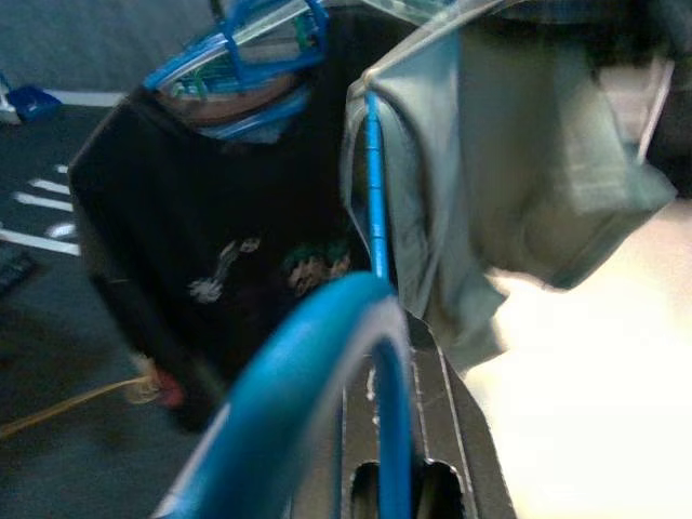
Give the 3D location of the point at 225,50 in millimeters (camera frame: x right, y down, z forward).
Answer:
(-89, -151, 313)

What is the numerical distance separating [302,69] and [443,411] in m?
0.317

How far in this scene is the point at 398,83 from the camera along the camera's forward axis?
17.9 centimetres

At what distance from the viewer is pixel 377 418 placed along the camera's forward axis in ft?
0.220

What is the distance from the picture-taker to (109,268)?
0.382m

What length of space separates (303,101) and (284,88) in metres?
0.017

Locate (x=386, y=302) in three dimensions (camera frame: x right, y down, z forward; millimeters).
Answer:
(6, 6, 64)

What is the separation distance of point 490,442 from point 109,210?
0.370 m

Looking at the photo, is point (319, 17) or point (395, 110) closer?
point (395, 110)

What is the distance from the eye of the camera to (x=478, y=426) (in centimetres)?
7.0

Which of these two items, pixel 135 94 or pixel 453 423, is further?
pixel 135 94

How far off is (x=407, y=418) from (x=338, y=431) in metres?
0.011

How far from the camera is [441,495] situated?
65 millimetres

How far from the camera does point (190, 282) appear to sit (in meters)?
0.433

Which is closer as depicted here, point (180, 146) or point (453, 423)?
point (453, 423)

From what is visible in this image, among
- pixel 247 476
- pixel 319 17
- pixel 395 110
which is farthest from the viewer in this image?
pixel 319 17

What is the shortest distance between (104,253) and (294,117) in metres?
0.201

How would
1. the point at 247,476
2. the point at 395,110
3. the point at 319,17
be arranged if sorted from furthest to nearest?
1. the point at 319,17
2. the point at 395,110
3. the point at 247,476

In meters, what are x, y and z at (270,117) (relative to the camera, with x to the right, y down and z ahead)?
(-0.062, -0.114, 0.349)

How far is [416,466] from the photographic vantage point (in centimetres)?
6.6

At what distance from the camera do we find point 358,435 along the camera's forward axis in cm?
6.7

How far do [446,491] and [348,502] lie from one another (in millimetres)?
15

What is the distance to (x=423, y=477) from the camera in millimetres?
66
